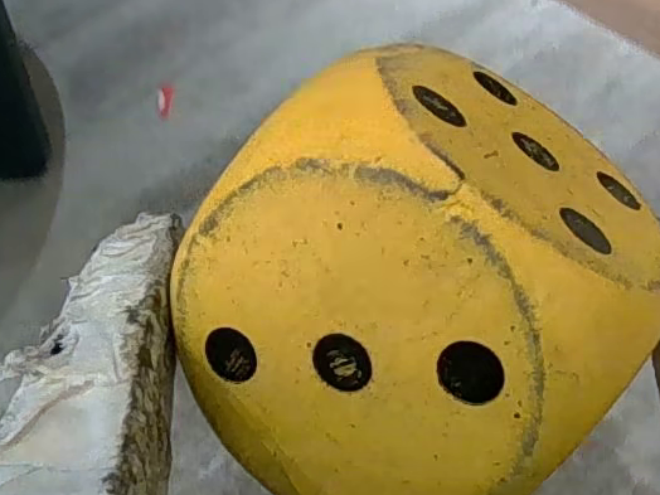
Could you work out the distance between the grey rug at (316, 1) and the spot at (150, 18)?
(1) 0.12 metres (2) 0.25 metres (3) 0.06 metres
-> 2
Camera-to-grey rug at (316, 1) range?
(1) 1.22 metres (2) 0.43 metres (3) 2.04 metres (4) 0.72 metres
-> 1
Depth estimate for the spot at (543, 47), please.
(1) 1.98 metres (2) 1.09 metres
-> 2
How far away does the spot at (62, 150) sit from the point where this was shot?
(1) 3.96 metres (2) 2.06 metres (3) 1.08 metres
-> 3
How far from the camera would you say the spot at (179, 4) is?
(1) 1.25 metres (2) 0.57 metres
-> 1
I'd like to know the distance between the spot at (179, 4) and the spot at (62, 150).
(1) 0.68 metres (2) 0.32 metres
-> 2
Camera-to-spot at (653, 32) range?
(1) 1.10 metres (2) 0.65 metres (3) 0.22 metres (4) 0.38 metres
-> 1
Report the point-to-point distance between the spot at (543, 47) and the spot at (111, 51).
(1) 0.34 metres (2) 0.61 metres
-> 2
